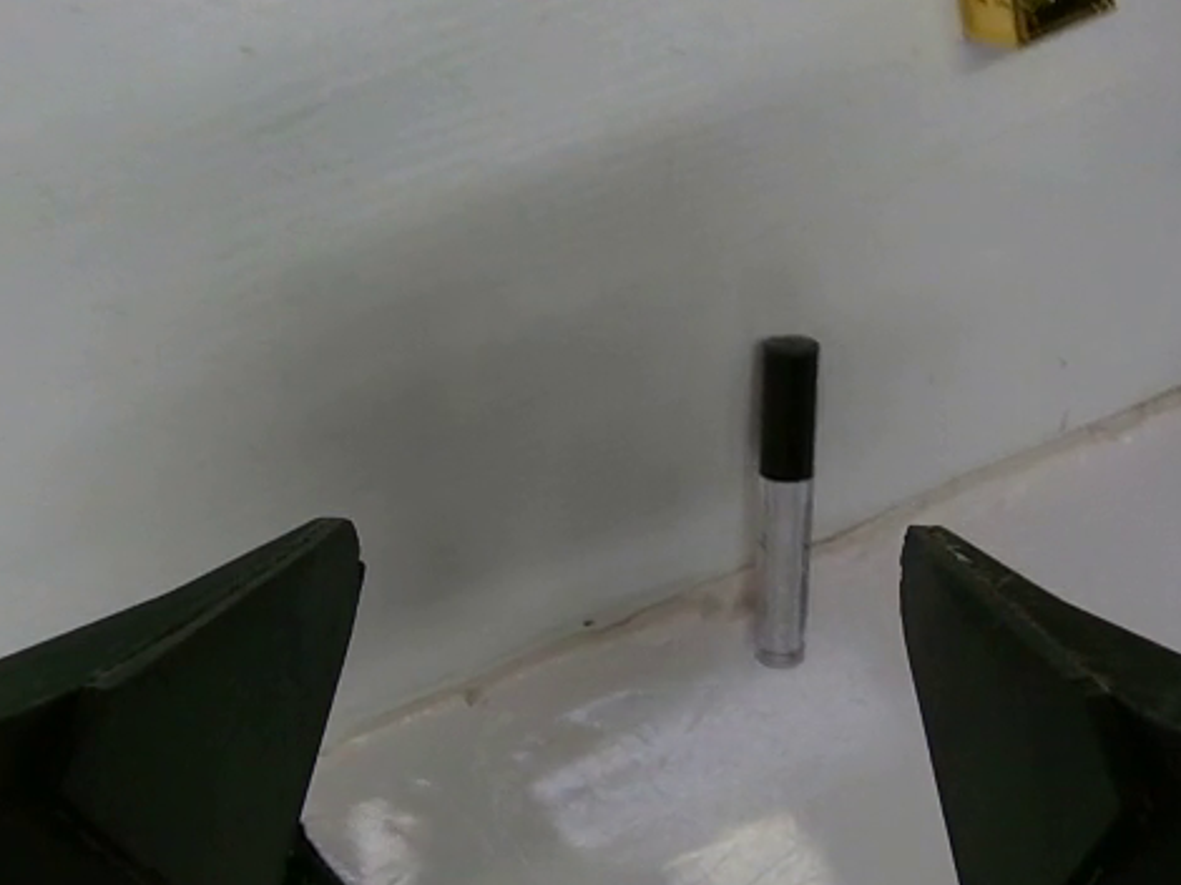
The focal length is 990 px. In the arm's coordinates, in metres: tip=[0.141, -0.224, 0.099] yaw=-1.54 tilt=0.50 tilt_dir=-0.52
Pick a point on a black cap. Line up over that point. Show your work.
Black cap: at (790, 413)
Spot straight below the gripper: (533, 339)
Offset right in the image: about 0.058 m
Offset up in the image: about -0.020 m
Image right, in the arm's axes = (cos(yaw), sin(yaw)) = (cos(-1.54), sin(-1.54)) = (0.031, -1.000)
Image up, in the arm's axes = (-sin(yaw), cos(yaw)) = (1.000, 0.031)
Move = offset right * image right + offset up * image up = 0.058 * (0.031, -1.000) + (-0.020) * (1.000, 0.031) = (-0.018, -0.059) m
Target = tip + move = (0.141, -0.224) + (-0.018, -0.059) = (0.123, -0.283) m
Distance to move = sqrt((-0.018)^2 + (-0.059)^2) = 0.062 m
Lined up to begin with (within 0.02 m)? 0.062 >= 0.02, so no
